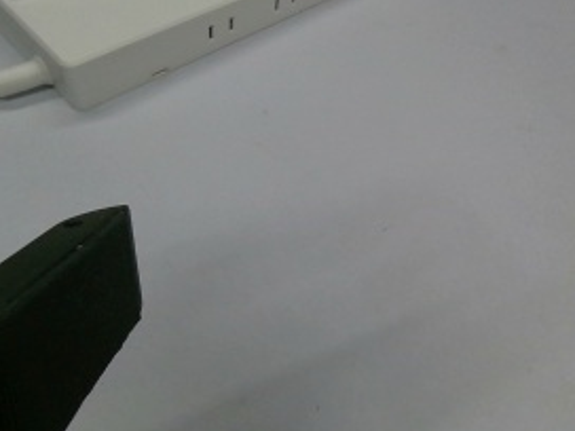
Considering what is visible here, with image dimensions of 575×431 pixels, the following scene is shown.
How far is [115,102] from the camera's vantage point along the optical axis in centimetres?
21.2

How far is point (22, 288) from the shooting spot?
6.6 centimetres

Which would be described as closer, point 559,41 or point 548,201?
point 548,201

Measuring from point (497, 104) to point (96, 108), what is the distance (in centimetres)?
20.3

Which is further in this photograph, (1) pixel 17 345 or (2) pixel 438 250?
(2) pixel 438 250

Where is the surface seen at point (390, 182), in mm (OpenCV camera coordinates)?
(47, -15, 207)

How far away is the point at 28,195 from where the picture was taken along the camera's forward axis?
0.183 meters

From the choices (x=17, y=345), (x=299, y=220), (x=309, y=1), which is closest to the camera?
(x=17, y=345)

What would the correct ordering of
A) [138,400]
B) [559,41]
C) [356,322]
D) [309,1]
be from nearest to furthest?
[138,400] → [356,322] → [309,1] → [559,41]

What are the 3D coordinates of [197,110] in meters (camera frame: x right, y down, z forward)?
(-0.041, -0.048, 0.215)

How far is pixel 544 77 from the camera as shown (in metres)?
0.264

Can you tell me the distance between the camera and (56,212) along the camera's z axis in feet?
0.593

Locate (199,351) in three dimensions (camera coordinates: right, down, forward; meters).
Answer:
(-0.029, 0.046, 0.159)

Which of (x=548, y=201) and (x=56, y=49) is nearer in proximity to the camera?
(x=56, y=49)

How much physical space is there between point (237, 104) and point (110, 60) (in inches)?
2.20

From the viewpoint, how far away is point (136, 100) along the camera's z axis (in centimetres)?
21.4

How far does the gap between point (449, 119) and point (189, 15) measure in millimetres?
137

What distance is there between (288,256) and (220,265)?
26 millimetres

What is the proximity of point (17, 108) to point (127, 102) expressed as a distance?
0.142ft

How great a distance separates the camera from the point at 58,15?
0.201m

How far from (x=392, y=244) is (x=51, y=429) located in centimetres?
14.5

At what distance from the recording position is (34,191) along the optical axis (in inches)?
7.25

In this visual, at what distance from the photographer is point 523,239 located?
0.200 meters
